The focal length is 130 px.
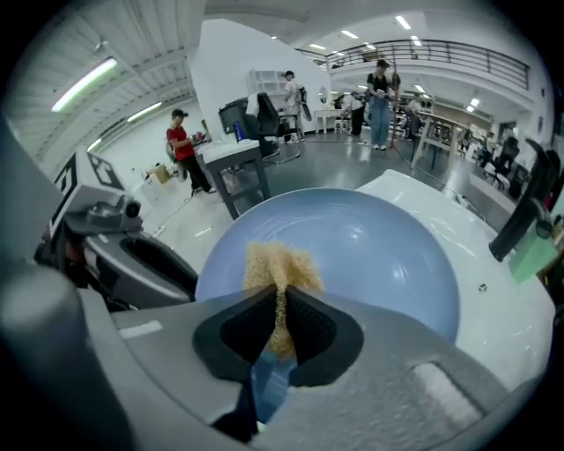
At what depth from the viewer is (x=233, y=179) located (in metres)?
1.181

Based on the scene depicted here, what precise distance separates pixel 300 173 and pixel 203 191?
1696mm

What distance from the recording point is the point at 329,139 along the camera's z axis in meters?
2.671

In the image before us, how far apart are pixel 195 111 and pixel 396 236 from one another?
419.6 centimetres

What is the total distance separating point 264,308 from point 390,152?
107.30 inches

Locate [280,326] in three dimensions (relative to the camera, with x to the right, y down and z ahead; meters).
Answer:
(-0.001, 0.092, 0.099)

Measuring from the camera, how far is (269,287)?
4.03 inches

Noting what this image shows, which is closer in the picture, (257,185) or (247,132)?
(257,185)

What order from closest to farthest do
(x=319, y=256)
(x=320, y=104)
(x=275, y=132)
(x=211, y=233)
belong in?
1. (x=319, y=256)
2. (x=211, y=233)
3. (x=275, y=132)
4. (x=320, y=104)

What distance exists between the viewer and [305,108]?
7.616 feet

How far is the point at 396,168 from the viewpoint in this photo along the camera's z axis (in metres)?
1.332

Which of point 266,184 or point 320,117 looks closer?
point 266,184

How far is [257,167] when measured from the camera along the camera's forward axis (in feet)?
3.163

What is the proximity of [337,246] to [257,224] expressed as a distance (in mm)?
105

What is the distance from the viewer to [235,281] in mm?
132

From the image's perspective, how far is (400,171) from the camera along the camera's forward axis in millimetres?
1268

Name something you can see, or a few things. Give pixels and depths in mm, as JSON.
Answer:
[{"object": "sponge", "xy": [280, 269], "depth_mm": 109}, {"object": "plate", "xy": [387, 247], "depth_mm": 133}]

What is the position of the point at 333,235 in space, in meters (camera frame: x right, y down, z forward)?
(0.069, 0.019, 0.169)
